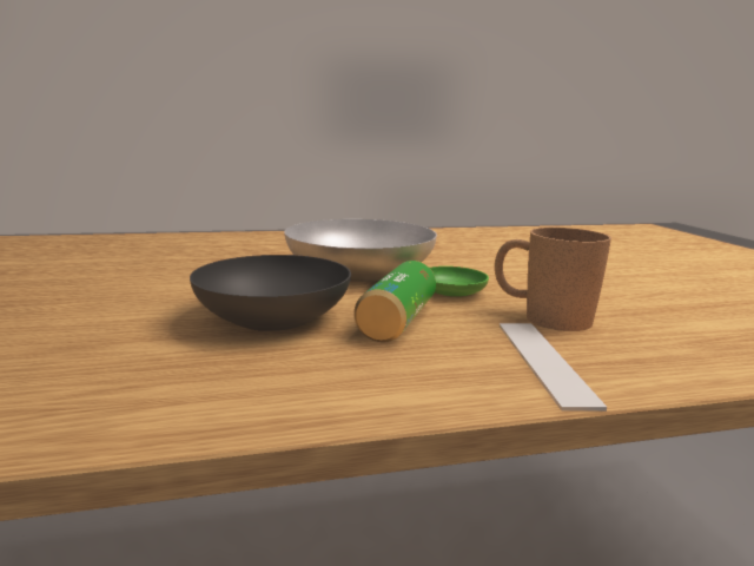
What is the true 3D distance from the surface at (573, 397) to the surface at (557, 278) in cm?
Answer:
16.5
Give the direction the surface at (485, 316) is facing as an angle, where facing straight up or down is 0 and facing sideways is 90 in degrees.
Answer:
0
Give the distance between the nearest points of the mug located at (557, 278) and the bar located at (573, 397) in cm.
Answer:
1.0
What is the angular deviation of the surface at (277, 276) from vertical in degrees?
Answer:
39
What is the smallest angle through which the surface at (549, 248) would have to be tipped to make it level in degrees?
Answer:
89
